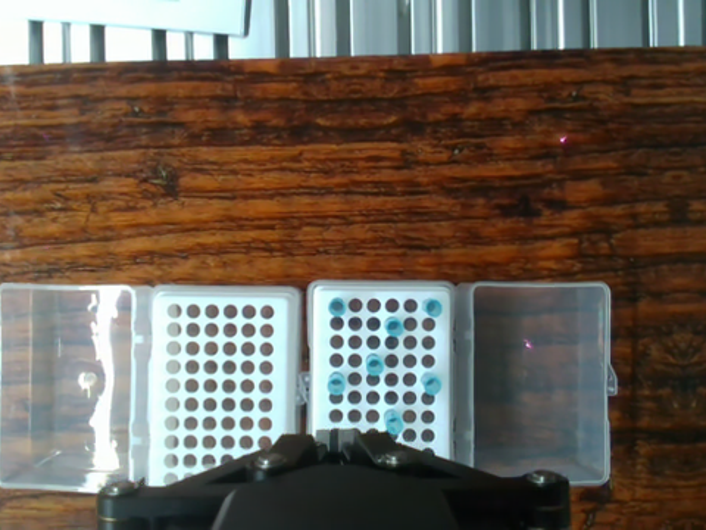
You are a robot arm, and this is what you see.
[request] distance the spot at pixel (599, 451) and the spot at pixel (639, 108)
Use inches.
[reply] 8.8in.
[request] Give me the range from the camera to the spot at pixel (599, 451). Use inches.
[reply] 16.9in.
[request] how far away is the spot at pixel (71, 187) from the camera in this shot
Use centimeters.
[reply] 42.8cm.
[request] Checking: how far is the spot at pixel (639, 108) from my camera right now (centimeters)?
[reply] 43.4cm.
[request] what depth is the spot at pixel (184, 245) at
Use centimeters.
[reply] 43.0cm.
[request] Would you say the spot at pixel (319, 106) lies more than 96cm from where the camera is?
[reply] No.
